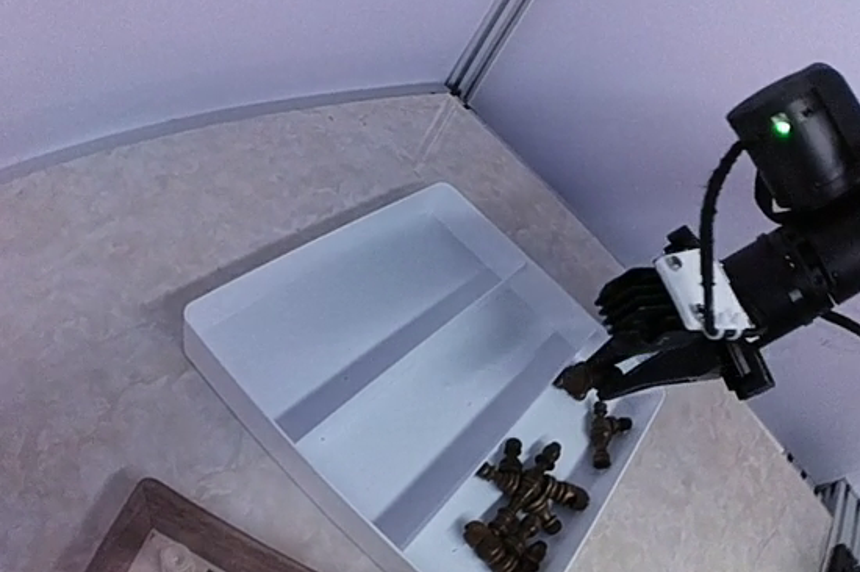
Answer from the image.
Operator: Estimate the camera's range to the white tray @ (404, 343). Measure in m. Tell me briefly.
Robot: The distance from the camera to the white tray @ (404, 343) is 0.390 meters.
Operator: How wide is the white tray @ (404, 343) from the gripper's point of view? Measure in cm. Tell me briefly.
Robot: Side to side, the width of the white tray @ (404, 343) is about 27.0 centimeters.
